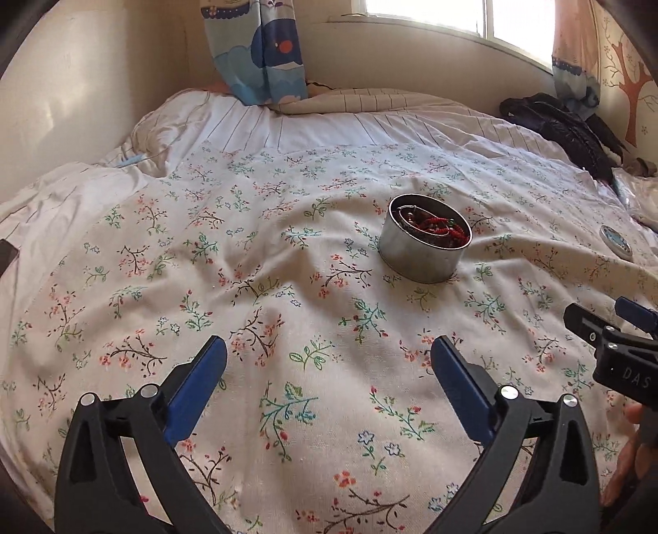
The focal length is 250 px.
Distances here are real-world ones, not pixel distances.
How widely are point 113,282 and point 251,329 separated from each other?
18.3cm

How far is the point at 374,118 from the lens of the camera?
685 mm

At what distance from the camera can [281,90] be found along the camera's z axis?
0.74m

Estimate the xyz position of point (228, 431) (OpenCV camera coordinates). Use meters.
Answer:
(-0.067, 0.111, 0.136)

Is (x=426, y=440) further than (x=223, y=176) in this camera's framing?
No

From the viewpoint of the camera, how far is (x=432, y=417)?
144 mm

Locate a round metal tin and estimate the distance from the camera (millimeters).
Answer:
(423, 247), 226 millimeters

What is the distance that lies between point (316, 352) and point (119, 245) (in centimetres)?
27.9

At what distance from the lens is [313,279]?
23.7cm

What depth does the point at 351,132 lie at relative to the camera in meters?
0.62

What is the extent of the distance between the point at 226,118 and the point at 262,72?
11.03 inches

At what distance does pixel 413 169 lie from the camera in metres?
0.44

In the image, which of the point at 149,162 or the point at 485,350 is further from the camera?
the point at 149,162

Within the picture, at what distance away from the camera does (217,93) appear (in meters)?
0.67

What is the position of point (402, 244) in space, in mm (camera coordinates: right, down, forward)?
(74, -23, 240)

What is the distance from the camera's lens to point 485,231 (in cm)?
28.4

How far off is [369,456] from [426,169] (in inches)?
18.53

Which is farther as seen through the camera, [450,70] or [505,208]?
[450,70]
